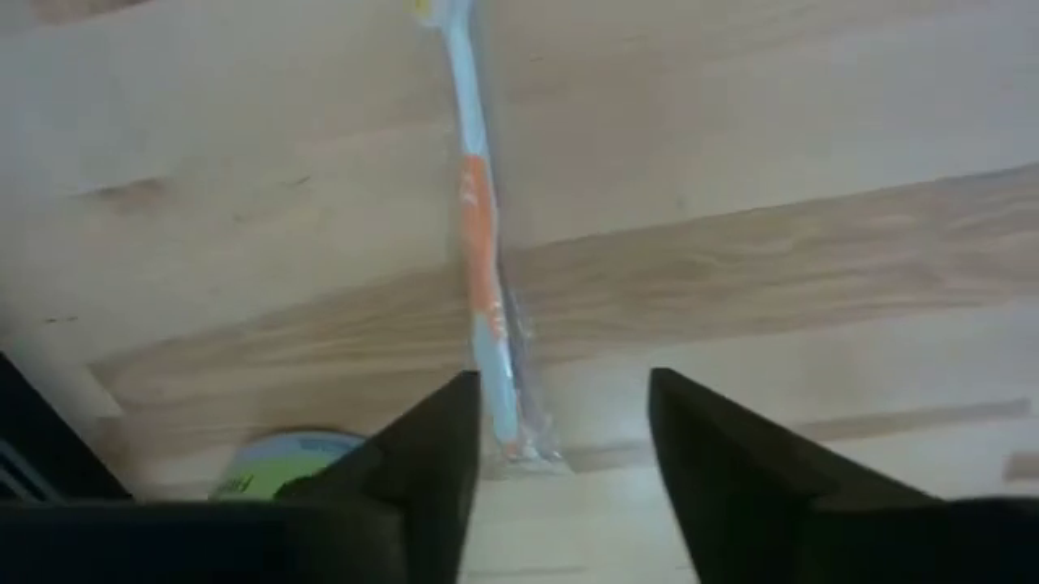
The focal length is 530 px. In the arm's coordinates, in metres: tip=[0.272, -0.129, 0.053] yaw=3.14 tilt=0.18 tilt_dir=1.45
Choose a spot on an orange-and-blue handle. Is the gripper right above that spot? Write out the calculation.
Orange-and-blue handle: pixel (479, 244)
Going straight down, the gripper lands at: (560, 253)
Error right in the image ≈ -0.025 m
Error up in the image ≈ 0.003 m
Image right, in the arm's axes = (cos(yaw), sin(yaw)) = (cos(3.14), sin(3.14)) = (-1.000, 0.002)
Image up, in the arm's axes = (-sin(yaw), cos(yaw)) = (-0.002, -1.000)
Move = error right × image right + error up × image up = -0.025 × (-1.000, 0.002) + 0.003 × (-0.002, -1.000) = (0.025, -0.003) m
Target = tip + move = (0.272, -0.129) + (0.025, -0.003) = (0.297, -0.132) m
Length of the move = √(0.025² + (-0.003)²) = 0.025 m
Lined up (within 0.02 m)? 0.025 ≥ 0.02, so no
